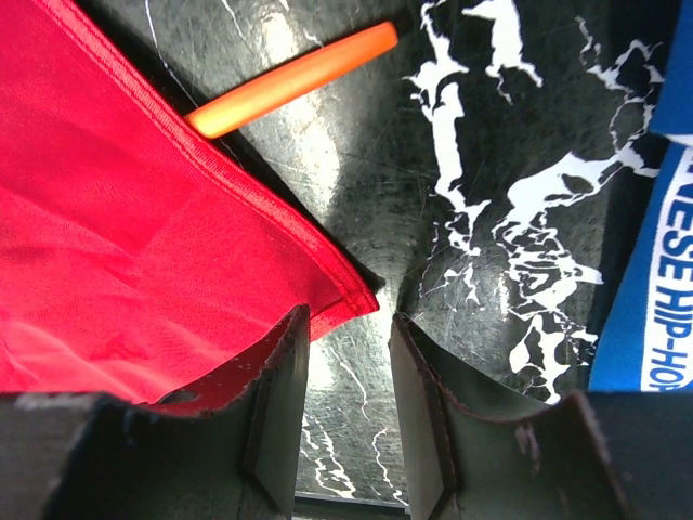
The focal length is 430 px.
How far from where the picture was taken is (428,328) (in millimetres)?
150

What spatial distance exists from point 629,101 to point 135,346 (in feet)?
0.664

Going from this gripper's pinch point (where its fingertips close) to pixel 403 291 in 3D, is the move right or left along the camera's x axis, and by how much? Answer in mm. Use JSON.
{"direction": "right", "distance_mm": 19}

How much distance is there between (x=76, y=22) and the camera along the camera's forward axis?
0.102 m

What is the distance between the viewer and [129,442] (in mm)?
39

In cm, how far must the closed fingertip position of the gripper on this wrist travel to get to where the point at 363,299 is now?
1.2

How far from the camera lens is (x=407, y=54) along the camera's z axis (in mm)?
94

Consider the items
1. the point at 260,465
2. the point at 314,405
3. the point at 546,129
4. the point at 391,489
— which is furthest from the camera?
the point at 391,489

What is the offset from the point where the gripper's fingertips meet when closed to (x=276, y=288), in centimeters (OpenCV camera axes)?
(-2.5, -1.1, 0.2)

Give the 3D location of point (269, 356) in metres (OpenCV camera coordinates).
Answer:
(-0.019, 0.022, 0.100)

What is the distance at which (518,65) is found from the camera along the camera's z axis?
90 millimetres

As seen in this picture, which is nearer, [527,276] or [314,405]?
[527,276]

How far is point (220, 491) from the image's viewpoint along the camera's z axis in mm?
61

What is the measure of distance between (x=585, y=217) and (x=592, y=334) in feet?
0.151

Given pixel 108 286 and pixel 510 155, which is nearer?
pixel 510 155

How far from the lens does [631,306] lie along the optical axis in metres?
0.111

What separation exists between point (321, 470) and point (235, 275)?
0.515ft

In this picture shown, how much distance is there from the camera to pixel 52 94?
0.120m

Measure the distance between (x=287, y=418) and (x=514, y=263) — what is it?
0.077 meters

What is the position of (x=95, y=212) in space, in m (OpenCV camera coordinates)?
(-0.088, -0.018, 0.145)

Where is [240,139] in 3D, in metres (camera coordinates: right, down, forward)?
(-0.030, -0.035, 0.117)

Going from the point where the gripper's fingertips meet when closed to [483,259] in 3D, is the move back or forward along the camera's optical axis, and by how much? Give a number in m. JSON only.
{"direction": "back", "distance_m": 0.024}

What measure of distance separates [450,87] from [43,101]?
0.378 ft

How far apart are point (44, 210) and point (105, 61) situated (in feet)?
0.237

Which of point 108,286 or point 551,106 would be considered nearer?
point 551,106

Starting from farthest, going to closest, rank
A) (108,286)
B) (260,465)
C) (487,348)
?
1. (108,286)
2. (487,348)
3. (260,465)

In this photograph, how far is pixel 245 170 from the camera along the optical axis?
0.406 ft
